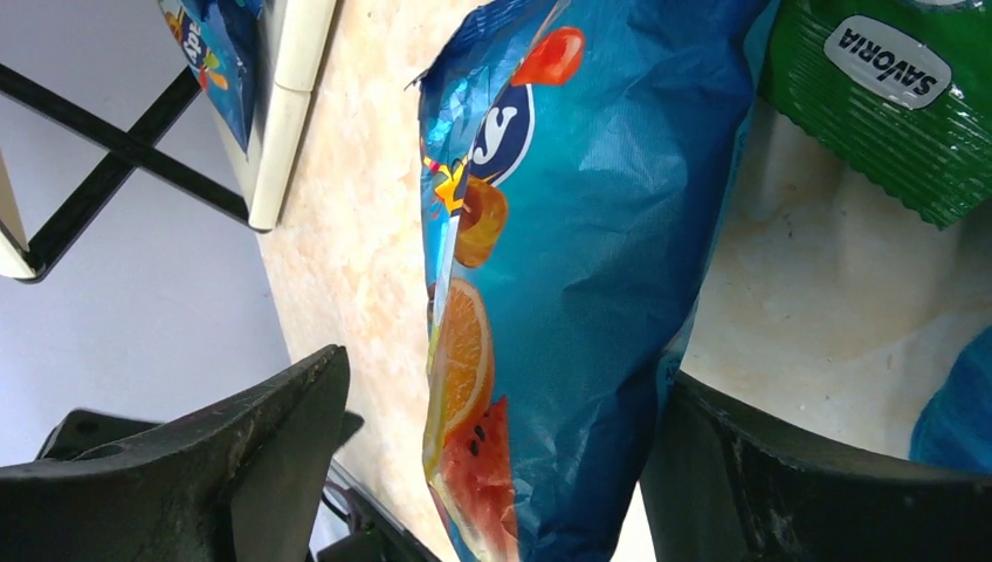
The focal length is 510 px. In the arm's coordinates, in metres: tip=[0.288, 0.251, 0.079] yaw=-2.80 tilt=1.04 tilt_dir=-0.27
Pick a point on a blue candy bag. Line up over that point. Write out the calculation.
Blue candy bag: at (573, 199)
Going straight down, the gripper lands at: (629, 306)
Error right in the image: about 0.037 m (measured in the arm's xy plane; from this camera angle, the point appears left of the landing spot)
Error up in the image: about 0.051 m
Image right, in the arm's axes = (cos(yaw), sin(yaw)) = (cos(-2.80), sin(-2.80)) = (-0.942, -0.335)
Image up, in the arm's axes = (-sin(yaw), cos(yaw)) = (0.335, -0.942)
Move = error right * image right + error up * image up = 0.037 * (-0.942, -0.335) + 0.051 * (0.335, -0.942) = (-0.018, -0.060) m
Target = tip + move = (0.288, 0.251) + (-0.018, -0.060) = (0.270, 0.191) m
Length of the move = sqrt((-0.018)^2 + (-0.060)^2) = 0.063 m
Lined up before the move (within 0.02 m)? 0.063 >= 0.02, so no
